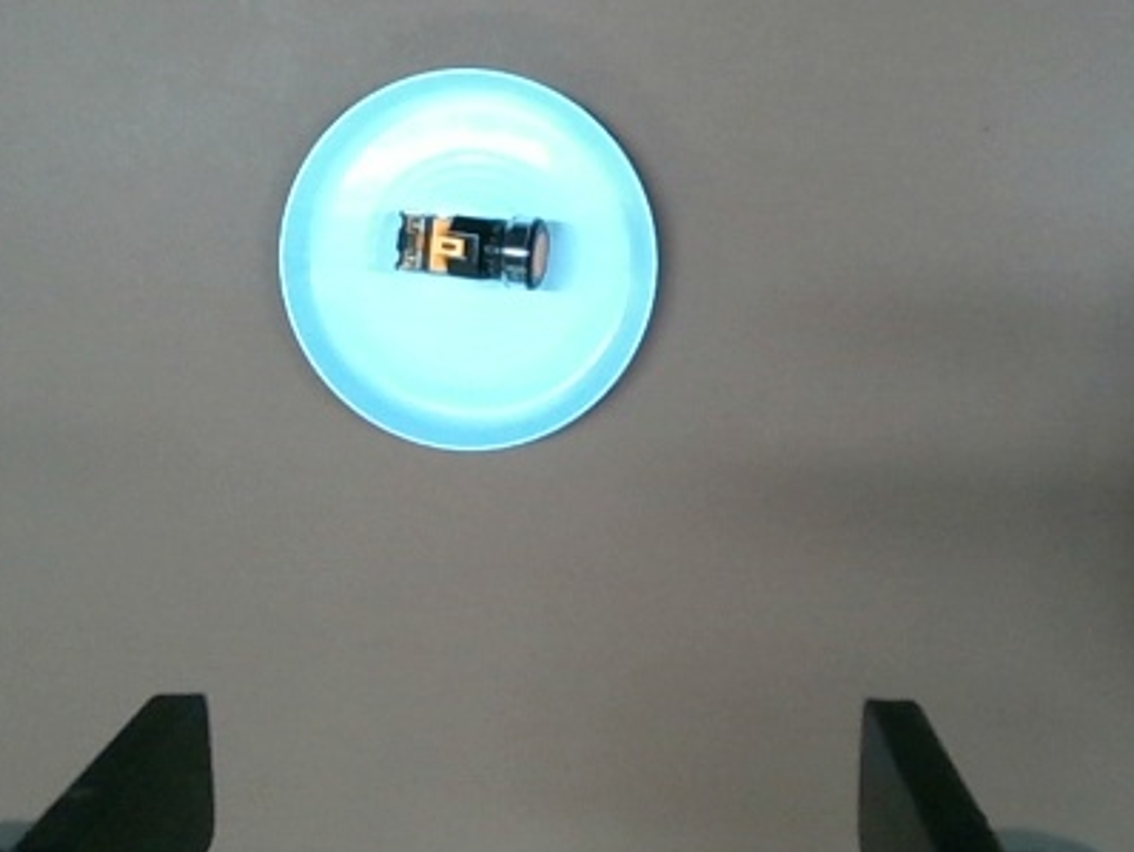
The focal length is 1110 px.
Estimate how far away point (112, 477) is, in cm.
58.0
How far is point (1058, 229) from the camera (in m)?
0.534
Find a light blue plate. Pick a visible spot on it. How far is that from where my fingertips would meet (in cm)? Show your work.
Where the fingertips would meet: at (535, 760), depth ≈ 16.4 cm
Light blue plate: at (445, 360), depth ≈ 55.7 cm
Ahead = object depth - fingertip depth = 55.7 - 16.4 = 39.3 cm
Right of the fingertips ≈ -6.9 cm
Down from the fingertips ≈ -5.3 cm
Total distance = √(ahead² + right² + down²) = √(39.3² + (-6.9)² + (-5.3)²) = 40.3 cm
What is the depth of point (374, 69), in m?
0.547
